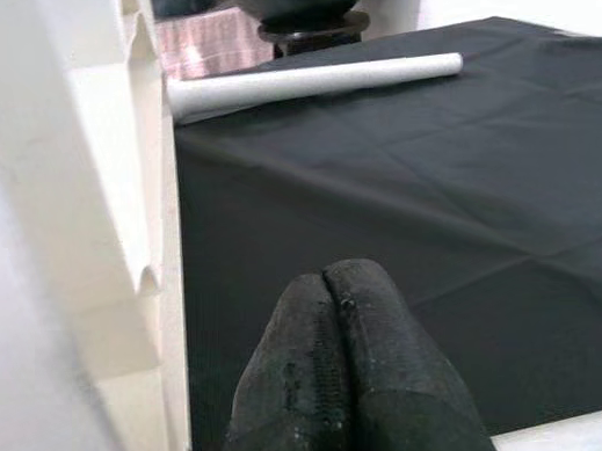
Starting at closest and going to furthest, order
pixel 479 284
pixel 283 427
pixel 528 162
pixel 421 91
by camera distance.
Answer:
pixel 283 427
pixel 479 284
pixel 528 162
pixel 421 91

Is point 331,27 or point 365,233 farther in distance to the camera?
point 331,27

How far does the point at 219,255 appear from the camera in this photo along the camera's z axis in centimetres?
30.8

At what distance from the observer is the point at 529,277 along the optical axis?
0.876 ft

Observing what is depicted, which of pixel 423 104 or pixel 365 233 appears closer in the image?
pixel 365 233

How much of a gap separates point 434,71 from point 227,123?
26.9 centimetres

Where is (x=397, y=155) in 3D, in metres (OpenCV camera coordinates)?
(0.084, -0.061, 0.416)

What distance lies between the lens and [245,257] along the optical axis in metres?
0.305

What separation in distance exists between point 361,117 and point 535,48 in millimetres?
348

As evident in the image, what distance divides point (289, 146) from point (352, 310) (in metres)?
0.384

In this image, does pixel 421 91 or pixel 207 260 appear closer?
pixel 207 260

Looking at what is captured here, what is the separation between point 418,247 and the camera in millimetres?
299

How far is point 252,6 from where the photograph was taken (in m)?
1.032

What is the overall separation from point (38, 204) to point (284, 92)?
50.9 cm

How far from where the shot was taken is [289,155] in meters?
0.432

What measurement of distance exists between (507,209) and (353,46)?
0.508 m

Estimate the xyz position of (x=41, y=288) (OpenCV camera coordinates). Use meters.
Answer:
(-0.035, 0.008, 0.063)

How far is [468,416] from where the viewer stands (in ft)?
0.192

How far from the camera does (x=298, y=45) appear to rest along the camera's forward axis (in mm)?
1066

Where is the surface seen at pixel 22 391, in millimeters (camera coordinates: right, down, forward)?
(-39, 23, 65)

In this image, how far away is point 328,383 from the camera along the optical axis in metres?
0.063

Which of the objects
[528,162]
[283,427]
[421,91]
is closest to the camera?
[283,427]

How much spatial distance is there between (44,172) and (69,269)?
14 millimetres
